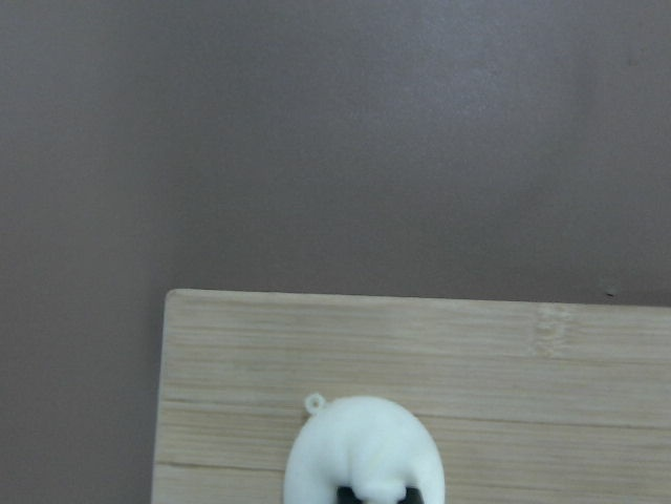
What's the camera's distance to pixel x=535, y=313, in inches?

7

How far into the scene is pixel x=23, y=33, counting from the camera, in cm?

22

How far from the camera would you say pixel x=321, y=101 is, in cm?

21

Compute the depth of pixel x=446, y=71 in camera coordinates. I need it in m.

0.21

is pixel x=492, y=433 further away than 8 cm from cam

yes

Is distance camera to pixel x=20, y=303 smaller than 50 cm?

yes

